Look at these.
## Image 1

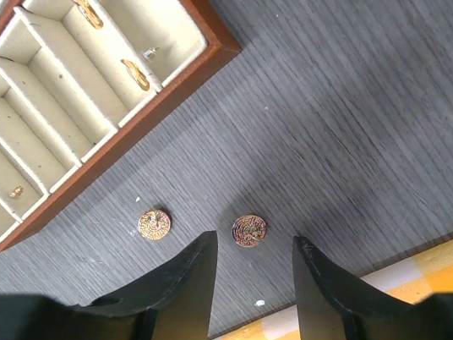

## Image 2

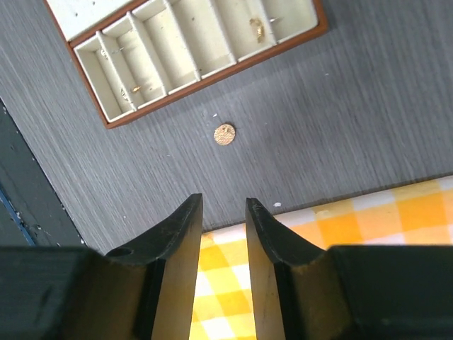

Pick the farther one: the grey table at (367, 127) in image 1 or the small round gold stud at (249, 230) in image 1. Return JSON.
{"answer": "small round gold stud"}
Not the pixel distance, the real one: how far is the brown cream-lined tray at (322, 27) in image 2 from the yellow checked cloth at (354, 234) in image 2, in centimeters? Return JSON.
{"answer_cm": 13.6}
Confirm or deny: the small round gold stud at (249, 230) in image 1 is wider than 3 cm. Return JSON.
{"answer": false}
